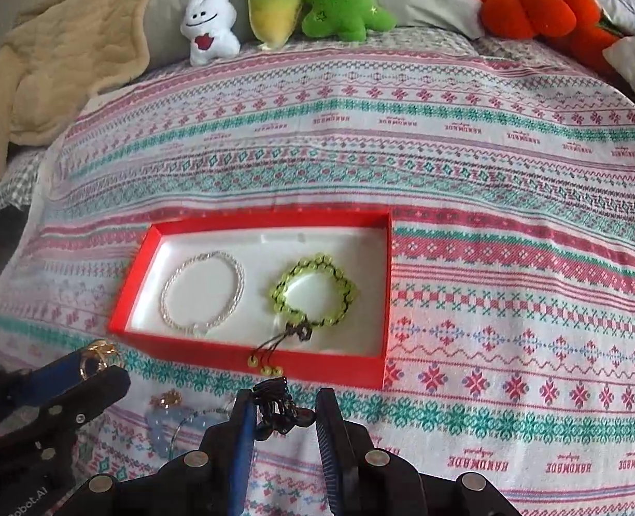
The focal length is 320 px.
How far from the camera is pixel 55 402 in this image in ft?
0.317

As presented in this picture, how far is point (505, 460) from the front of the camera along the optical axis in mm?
140

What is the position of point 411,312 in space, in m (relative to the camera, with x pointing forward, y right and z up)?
(0.210, 0.065, -0.036)

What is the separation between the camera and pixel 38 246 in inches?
13.07

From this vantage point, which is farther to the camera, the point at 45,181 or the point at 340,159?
the point at 45,181

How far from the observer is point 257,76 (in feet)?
1.297

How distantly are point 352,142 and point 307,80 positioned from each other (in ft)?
0.426

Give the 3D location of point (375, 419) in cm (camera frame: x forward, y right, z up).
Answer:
(17.0, 3.7, -9.5)

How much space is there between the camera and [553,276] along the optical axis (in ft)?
0.644

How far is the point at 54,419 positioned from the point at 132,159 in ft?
1.336

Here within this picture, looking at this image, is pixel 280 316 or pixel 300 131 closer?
pixel 280 316

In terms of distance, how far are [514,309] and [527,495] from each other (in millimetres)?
125

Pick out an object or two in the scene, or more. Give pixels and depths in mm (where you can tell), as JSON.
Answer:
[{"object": "red box", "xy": [376, 290], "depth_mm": 180}, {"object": "pale blue bead bracelet", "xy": [166, 421]}, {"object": "green bead bracelet", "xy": [314, 294]}, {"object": "pearl bracelet", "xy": [202, 292]}, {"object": "small black ornament", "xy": [276, 406], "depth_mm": 108}]

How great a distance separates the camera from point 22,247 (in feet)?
1.543

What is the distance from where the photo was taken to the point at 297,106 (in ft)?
1.180

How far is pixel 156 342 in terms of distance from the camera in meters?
0.176

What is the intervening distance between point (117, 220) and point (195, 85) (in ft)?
0.823

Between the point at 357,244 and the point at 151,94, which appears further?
the point at 151,94
